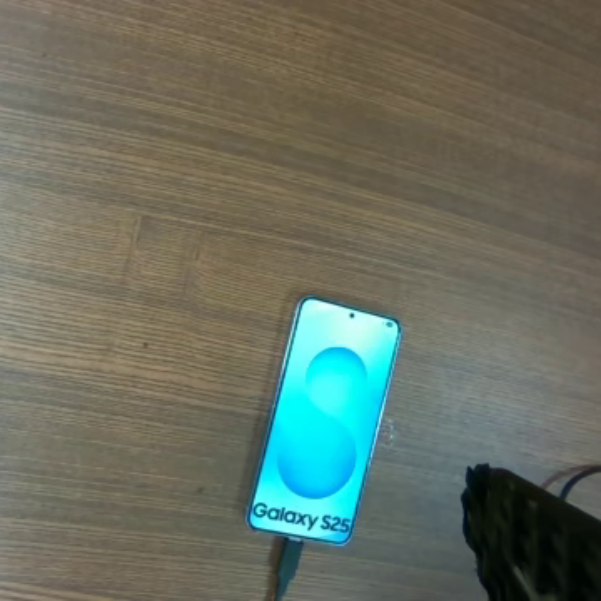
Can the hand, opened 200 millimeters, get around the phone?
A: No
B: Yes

B

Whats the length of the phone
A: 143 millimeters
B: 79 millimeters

A

